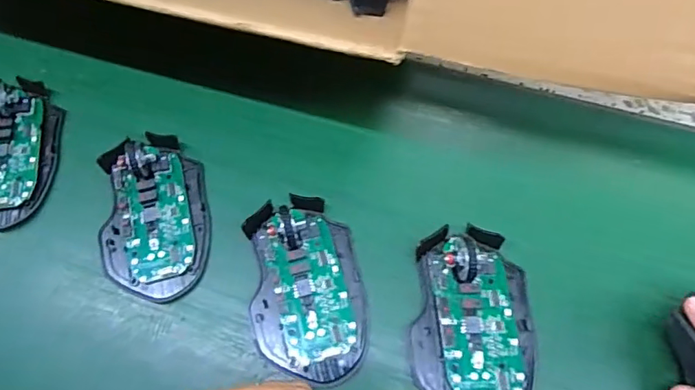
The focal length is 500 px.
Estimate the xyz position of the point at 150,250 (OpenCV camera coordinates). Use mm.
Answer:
(-131, 37, 325)

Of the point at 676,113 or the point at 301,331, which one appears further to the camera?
the point at 676,113

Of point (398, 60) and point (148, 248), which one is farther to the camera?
point (148, 248)

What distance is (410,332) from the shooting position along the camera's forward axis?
324 mm

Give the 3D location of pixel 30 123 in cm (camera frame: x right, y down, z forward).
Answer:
(-23.9, -5.4, 35.4)

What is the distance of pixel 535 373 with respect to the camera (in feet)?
1.048

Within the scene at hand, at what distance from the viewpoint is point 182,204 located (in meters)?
0.339

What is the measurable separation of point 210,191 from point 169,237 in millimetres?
43

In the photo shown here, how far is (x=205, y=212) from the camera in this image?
1.126 ft

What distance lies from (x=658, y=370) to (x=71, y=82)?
0.454m

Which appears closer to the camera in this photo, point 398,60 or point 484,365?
point 398,60

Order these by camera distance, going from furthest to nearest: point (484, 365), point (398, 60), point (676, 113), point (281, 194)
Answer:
point (676, 113) > point (281, 194) > point (484, 365) > point (398, 60)

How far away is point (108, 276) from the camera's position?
12.71 inches

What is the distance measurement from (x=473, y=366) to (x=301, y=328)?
4.13 inches

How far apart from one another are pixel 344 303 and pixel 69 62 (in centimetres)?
29.7

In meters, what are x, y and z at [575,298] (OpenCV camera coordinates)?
(0.143, 0.065, 0.340)

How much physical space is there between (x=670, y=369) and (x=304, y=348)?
8.48 inches

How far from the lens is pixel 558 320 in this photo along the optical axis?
333mm

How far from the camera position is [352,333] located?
0.318m

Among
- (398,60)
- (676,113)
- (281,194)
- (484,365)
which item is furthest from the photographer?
(676,113)

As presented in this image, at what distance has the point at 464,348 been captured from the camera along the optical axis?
0.316m

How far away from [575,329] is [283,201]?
0.654 feet

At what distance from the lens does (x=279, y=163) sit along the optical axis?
0.360 meters
